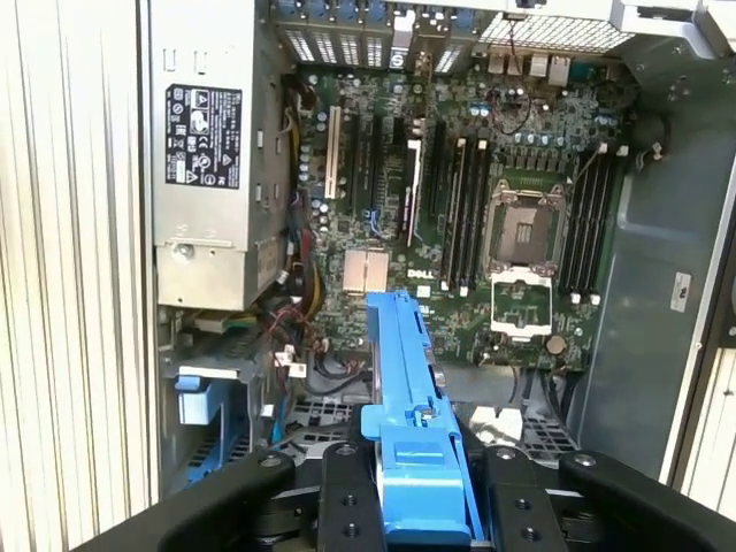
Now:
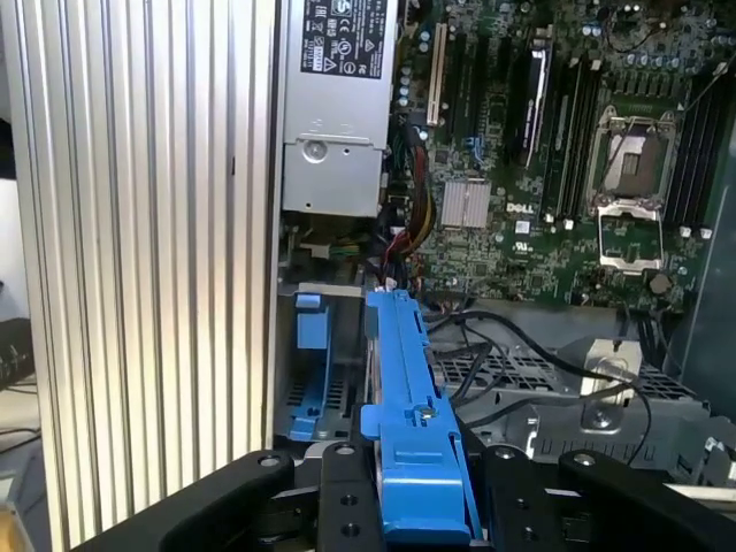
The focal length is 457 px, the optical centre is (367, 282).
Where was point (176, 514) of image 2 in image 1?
on the gripper
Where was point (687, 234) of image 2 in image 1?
[576, 300]
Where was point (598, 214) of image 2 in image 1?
[492, 281]
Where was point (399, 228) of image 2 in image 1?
[297, 298]
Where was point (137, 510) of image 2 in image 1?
[75, 546]
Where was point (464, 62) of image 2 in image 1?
[361, 139]
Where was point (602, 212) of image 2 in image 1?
[496, 279]
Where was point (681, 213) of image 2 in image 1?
[574, 278]
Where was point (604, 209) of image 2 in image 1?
[498, 276]
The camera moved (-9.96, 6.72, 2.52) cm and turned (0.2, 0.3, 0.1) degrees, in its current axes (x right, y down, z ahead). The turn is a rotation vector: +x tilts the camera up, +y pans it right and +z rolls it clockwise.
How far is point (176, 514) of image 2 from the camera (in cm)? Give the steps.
In image 1: it moves with the camera, so can't triangulate
Depth by eye ~ 8.6 cm
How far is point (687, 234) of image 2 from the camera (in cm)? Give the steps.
In image 1: (576, 300)
Lens distortion: small
Without the rotation = (576, 300) rotated by (-0.2, -0.3, -0.1) degrees = (573, 301)
Disparity in x = 573 - 687 = -114 px
Pixels from centre = 573 - 367 = 206 px
Depth = (focal length * move right - pixels from centre * move ahead) / disparity = (457 * (-9.96) - 206 * 2.52) / (-114) = (-4551.72 - 519.12) / (-114) = -5070.84 / (-114) = 44.5 cm
